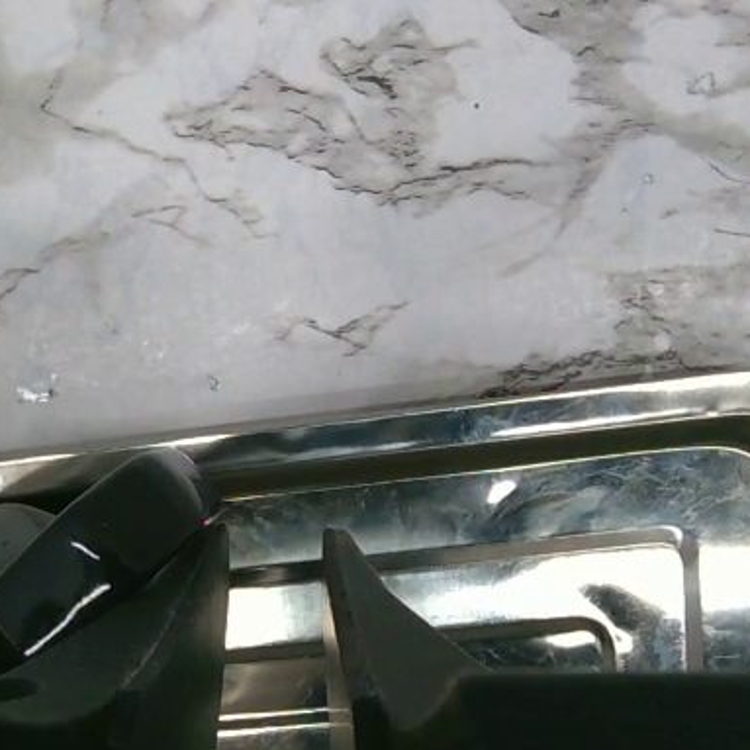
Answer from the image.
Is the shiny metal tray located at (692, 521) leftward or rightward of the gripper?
right
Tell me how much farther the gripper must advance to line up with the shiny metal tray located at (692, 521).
roughly 3.2 cm
